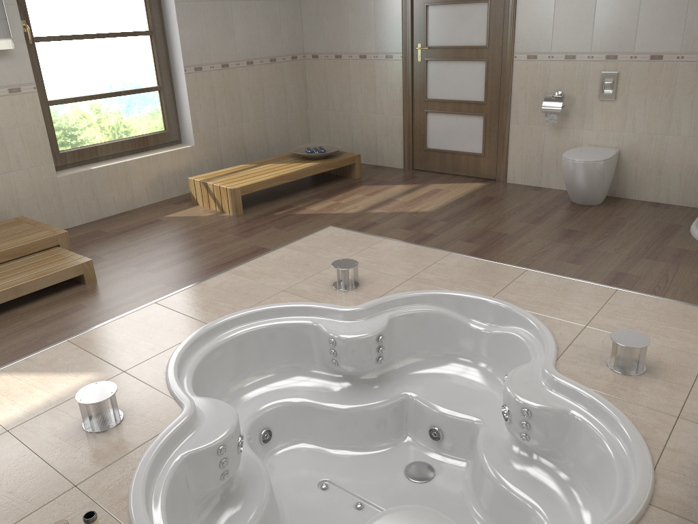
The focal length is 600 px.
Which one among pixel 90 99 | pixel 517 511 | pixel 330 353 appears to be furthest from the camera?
pixel 90 99

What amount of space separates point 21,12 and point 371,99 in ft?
9.84

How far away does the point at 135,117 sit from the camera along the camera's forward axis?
507 centimetres

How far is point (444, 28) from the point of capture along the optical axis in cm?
519

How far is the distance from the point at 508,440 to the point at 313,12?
4732 millimetres

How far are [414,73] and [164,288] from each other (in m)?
3.20

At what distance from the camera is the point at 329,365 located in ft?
10.2

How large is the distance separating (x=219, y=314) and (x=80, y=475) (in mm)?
1193

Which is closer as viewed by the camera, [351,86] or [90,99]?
[90,99]

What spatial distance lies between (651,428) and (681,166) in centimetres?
288

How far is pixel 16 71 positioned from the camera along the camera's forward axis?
4102 millimetres

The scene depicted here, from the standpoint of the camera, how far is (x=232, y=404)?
119 inches

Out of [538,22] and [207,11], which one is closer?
[538,22]

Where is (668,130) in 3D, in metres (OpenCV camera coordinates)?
(2.29, -0.94, 4.34)

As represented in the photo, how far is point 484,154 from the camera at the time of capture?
5.32 meters

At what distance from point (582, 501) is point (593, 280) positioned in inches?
53.9

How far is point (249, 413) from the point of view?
2994mm

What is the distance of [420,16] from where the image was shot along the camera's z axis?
527 cm

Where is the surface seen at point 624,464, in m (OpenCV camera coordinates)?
(0.94, 0.69, 2.05)

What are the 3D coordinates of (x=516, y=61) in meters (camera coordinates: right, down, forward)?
(1.35, -1.61, 4.86)

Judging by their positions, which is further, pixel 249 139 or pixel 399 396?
pixel 249 139

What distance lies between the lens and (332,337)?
3.00 meters

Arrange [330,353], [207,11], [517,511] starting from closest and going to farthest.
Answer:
1. [517,511]
2. [330,353]
3. [207,11]
